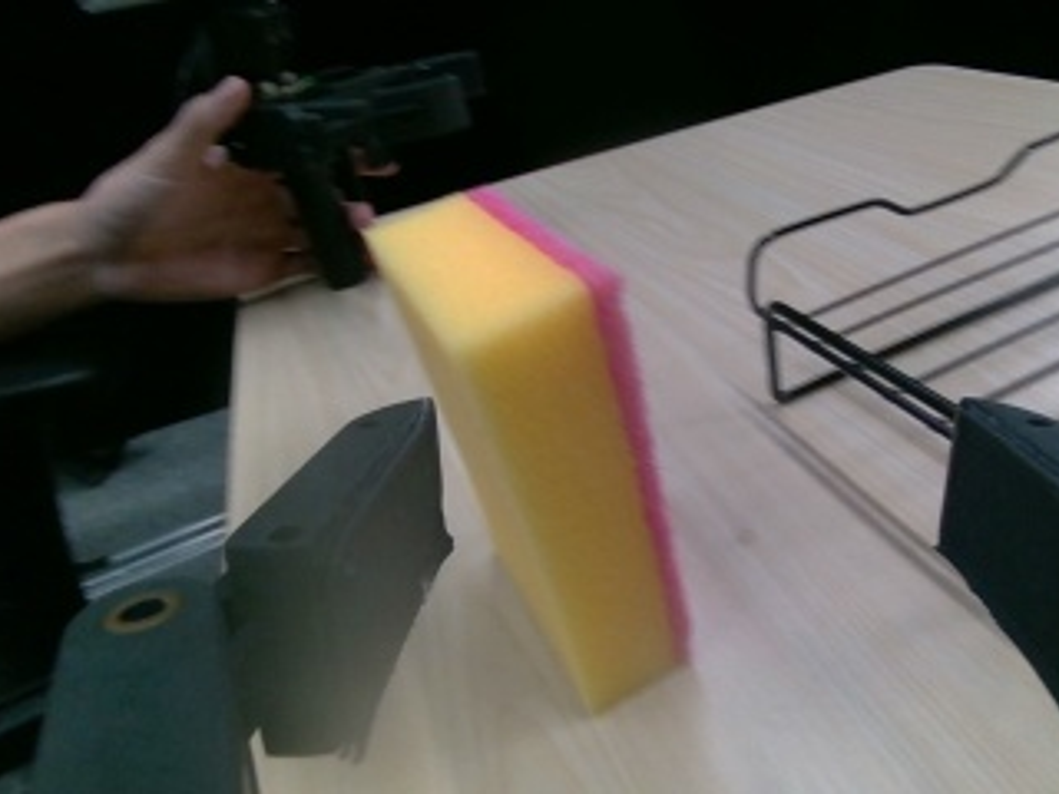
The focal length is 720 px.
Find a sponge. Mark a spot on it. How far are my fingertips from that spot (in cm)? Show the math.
Where the fingertips would meet: at (687, 438), depth ≈ 11.2 cm
Sponge: at (507, 302), depth ≈ 11.9 cm
Ahead = object depth − fingertip depth = 11.9 − 11.2 = 0.7 cm
Right of the fingertips ≈ -2.9 cm
Down from the fingertips ≈ -2.2 cm
Total distance = √(ahead² + right² + down²) = √(0.7² + (-2.9)² + (-2.2)²) = 3.7 cm
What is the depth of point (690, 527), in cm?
22.1
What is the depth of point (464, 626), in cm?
20.3
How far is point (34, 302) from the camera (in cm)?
36.6
